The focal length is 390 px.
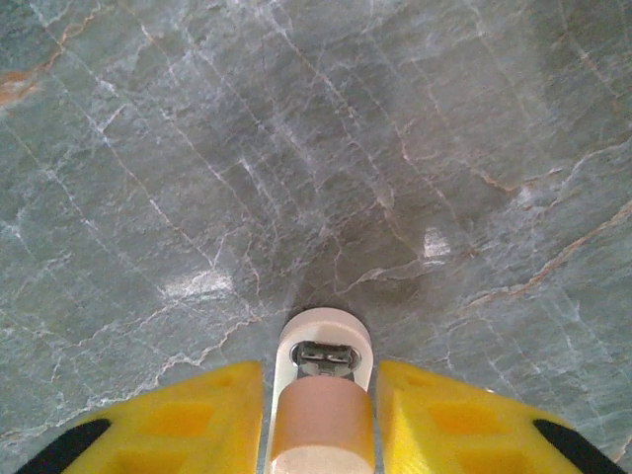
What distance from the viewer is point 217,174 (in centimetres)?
9.7

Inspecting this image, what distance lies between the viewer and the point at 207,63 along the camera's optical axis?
0.088 meters

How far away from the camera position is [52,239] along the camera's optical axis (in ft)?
0.346

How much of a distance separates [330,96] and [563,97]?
0.177 feet

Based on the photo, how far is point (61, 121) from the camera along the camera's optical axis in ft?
0.307

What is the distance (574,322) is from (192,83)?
0.399 ft

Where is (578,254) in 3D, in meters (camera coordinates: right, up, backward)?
(0.069, -0.005, -0.103)

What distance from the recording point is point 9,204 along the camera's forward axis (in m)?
0.102

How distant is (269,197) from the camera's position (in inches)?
3.91

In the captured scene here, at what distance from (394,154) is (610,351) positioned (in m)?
0.089

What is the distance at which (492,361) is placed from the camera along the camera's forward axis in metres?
0.116

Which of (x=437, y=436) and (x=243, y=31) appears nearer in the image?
(x=437, y=436)

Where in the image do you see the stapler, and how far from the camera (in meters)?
(318,420), 0.077 meters

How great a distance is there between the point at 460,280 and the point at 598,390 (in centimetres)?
6.1

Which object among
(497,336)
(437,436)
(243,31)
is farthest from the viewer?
(497,336)

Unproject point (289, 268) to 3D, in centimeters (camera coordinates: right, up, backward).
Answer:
(-0.8, -0.9, -10.7)

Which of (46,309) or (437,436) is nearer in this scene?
(437,436)

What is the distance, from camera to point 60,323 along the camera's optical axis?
11.6 cm
